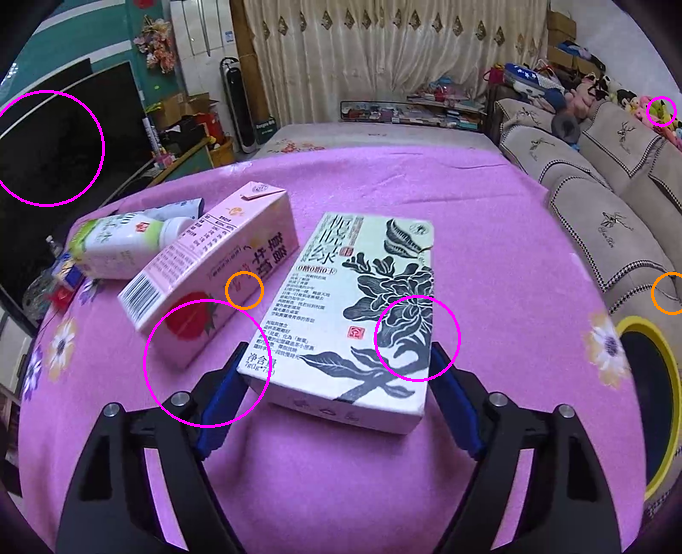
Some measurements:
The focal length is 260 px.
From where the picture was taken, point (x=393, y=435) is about 4.0in away.
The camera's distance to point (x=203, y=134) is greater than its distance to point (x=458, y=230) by 55.6in.
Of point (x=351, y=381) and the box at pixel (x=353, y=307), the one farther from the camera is the box at pixel (x=353, y=307).
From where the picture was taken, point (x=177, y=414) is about 2.4in away.
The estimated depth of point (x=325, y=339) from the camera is 3.8in.
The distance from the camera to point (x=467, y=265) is 6.3in.
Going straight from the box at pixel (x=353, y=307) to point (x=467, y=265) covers 3.9in.
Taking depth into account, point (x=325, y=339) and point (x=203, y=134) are 84.0in apart.
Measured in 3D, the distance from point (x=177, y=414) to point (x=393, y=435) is 3.6in.
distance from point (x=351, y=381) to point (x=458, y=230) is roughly 5.7in
